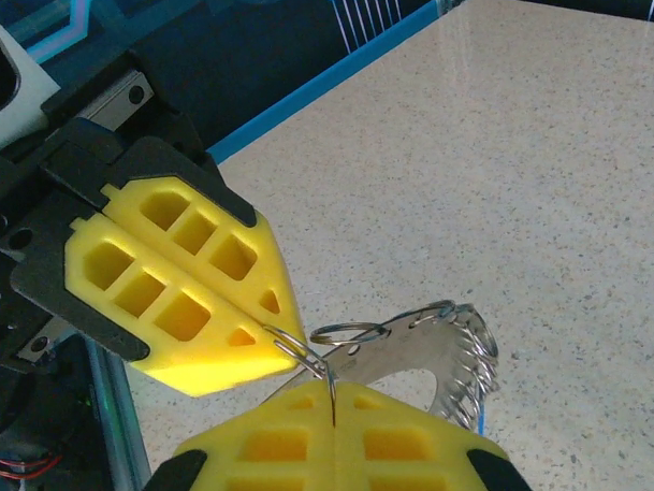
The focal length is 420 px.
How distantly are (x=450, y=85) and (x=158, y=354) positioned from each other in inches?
21.10

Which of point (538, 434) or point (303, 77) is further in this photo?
point (303, 77)

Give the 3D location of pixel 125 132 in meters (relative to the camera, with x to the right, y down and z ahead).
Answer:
(-0.068, -0.038, 0.141)

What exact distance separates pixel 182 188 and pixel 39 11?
0.528 m

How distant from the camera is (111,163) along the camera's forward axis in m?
0.113

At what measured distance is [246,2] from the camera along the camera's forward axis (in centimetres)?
58.5

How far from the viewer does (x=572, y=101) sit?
1.467 feet

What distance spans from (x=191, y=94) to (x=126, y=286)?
22.77 inches

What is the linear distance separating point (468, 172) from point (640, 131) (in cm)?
15.9

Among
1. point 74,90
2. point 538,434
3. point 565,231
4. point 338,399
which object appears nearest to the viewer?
point 338,399

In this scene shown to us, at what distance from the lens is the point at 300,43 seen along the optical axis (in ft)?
2.152

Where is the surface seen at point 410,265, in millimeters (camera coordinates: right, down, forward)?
(76, 19, 383)

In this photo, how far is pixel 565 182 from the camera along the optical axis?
38.5 cm

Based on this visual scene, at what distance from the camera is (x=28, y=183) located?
0.109m

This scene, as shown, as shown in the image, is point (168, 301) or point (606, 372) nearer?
point (168, 301)

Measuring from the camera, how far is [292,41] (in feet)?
2.129

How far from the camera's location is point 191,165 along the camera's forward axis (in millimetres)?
117
